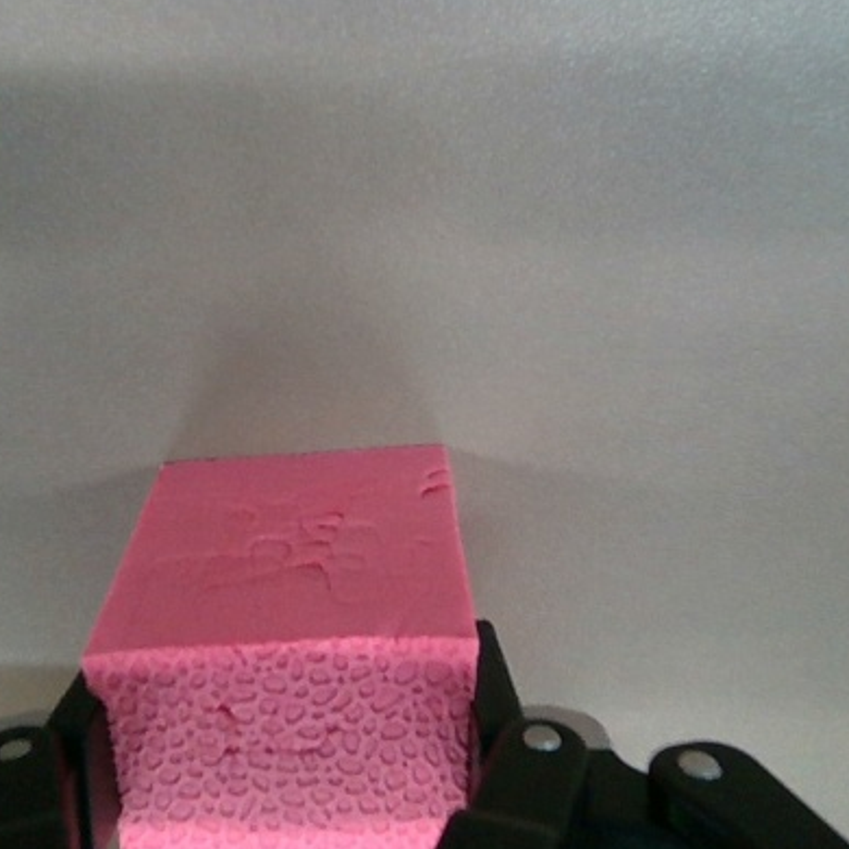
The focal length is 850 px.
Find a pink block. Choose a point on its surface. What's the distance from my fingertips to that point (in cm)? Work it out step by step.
Where the fingertips would meet: pixel (300, 658), depth: about 16.4 cm
Pink block: pixel (279, 658), depth: about 12.2 cm
Forward = object depth - fingertip depth = 12.2 - 16.4 = -4.2 cm
Right of the fingertips: about 0.0 cm
Down from the fingertips: about -1.5 cm
Straight-line distance = sqrt(forward^2 + right^2 + down^2) = sqrt((-4.2)^2 + 0.0^2 + (-1.5)^2) = 4.5 cm
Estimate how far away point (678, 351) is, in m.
0.166
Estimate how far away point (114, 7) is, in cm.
14.6
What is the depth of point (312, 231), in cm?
15.9
